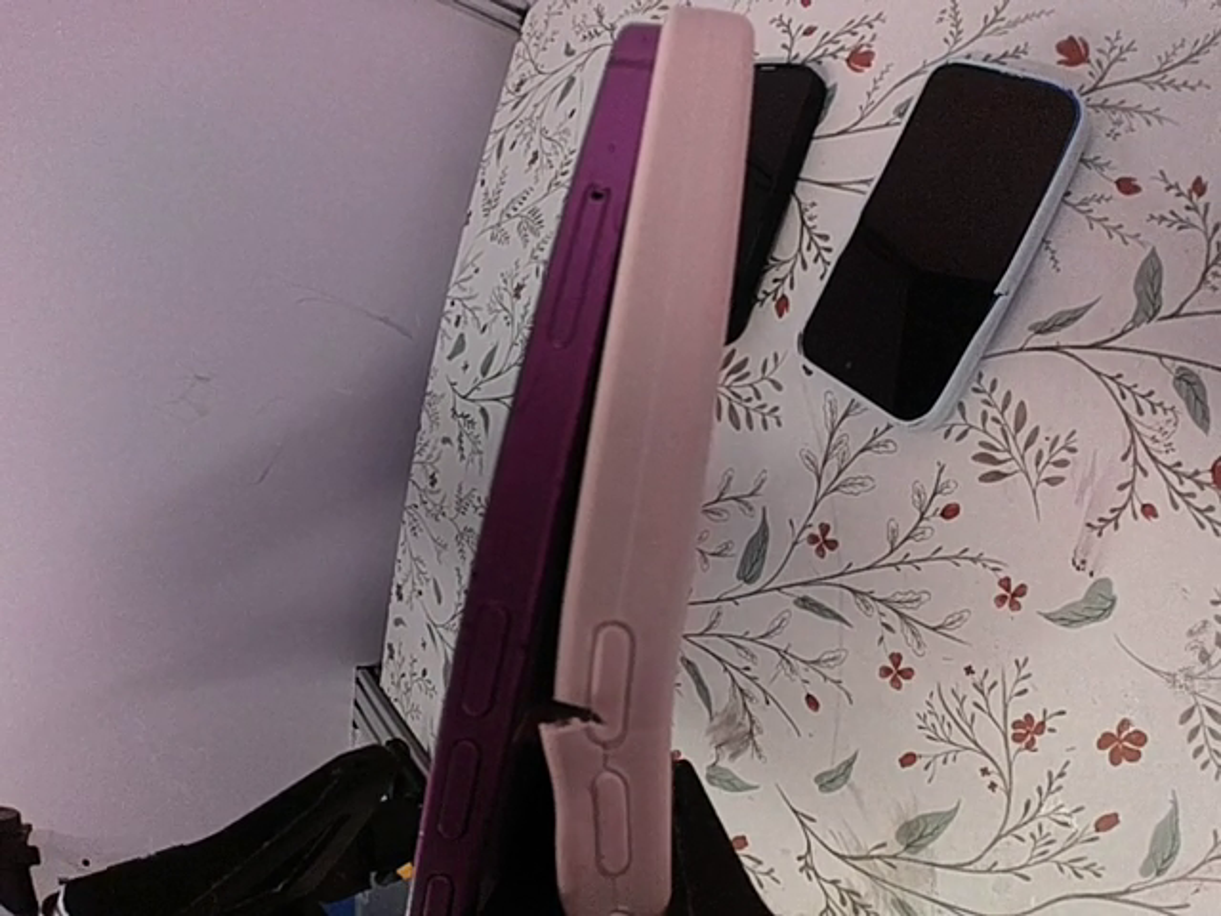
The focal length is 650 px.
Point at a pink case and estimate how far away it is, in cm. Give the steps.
Position in the image: (641, 485)
Edge pixels: (588, 457), (704, 469)
Size in pixels = sqrt((704 - 588)^2 + (469 - 457)^2) = 117 px
Physical size ≈ 1.1 cm
Distance from the camera = focal length * physical size / size in pixels = 650 * 1.1 / 117 = 6.1 cm
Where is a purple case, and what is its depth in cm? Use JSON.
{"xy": [510, 611], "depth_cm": 6.2}
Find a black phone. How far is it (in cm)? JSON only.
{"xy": [926, 275], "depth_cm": 21.9}
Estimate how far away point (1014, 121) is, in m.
0.190
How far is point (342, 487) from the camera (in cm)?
61.9
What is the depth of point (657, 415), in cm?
6.2
